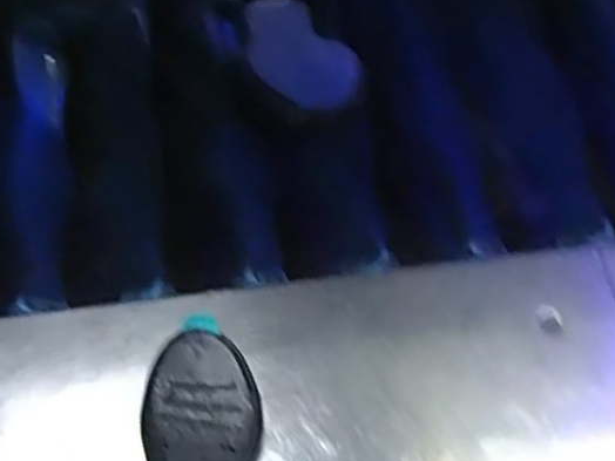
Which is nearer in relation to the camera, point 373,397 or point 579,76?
point 373,397

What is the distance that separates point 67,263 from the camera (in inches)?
28.54

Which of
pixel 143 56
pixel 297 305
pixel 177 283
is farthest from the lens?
pixel 143 56

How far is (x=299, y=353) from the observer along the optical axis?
24.21 inches

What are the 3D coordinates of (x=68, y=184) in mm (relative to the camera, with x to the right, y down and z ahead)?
(-227, -44, 774)

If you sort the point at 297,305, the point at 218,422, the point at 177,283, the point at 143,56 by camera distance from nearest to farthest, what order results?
the point at 218,422, the point at 297,305, the point at 177,283, the point at 143,56

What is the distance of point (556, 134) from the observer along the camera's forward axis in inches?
34.00

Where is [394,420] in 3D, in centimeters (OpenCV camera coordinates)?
(6.4, 13.9, 60.3)

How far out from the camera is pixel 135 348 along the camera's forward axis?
612 millimetres

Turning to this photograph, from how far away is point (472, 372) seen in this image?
2.048 ft

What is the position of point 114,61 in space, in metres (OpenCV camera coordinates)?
(-0.196, -0.170, 0.840)

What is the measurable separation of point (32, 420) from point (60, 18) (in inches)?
17.95

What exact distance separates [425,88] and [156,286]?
35.0 cm

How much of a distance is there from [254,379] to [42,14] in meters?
0.48

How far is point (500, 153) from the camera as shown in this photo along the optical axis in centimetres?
87.9

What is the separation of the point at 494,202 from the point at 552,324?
0.24 metres

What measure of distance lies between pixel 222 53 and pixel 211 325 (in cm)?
29.5

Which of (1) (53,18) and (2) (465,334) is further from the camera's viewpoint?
(1) (53,18)

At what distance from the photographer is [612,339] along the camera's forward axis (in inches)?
26.22

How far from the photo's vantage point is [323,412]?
23.67 inches

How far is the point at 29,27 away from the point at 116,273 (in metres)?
0.31

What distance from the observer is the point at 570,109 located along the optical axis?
2.822 ft

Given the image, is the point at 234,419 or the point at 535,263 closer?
the point at 234,419
